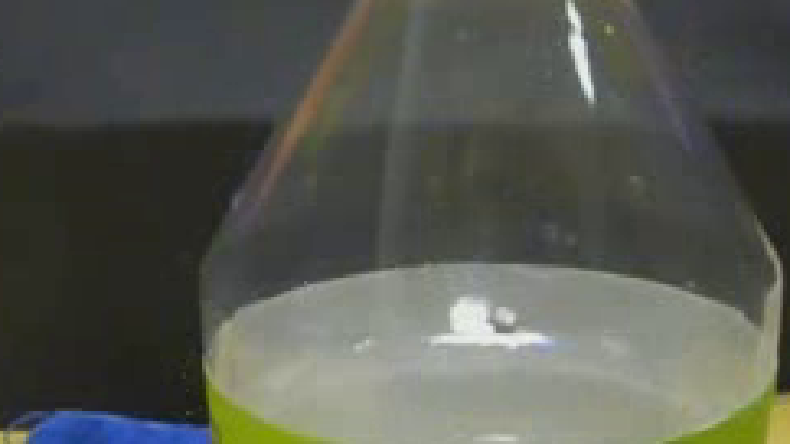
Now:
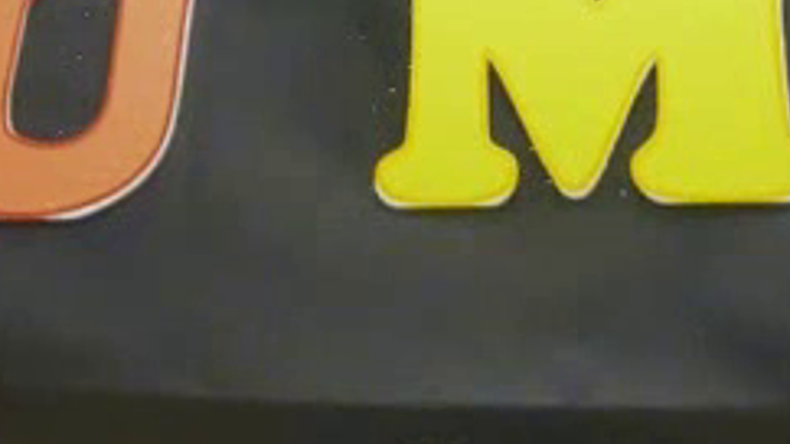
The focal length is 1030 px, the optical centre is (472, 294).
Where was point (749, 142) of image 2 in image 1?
out of view
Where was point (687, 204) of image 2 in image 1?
out of view
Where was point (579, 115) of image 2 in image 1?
out of view
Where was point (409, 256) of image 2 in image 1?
out of view
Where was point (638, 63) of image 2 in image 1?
out of view
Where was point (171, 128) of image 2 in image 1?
out of view
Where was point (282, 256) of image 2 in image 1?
out of view
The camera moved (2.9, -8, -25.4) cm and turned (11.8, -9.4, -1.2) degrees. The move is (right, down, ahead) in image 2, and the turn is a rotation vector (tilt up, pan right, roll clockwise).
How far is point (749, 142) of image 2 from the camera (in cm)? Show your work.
Match in image 1: out of view, so can't triangulate
Depth by eye ≈ 72.5 cm
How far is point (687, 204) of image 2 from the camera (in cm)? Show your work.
Match in image 1: out of view, so can't triangulate
Depth by eye ≈ 73.3 cm
